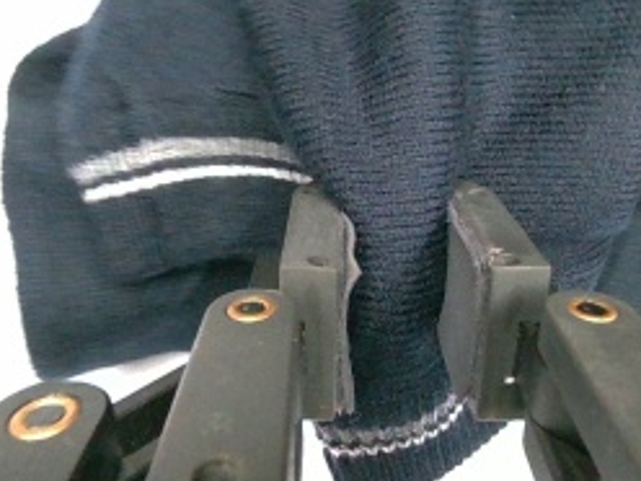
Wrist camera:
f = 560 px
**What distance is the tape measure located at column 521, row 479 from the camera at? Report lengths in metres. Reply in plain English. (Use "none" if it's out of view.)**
none

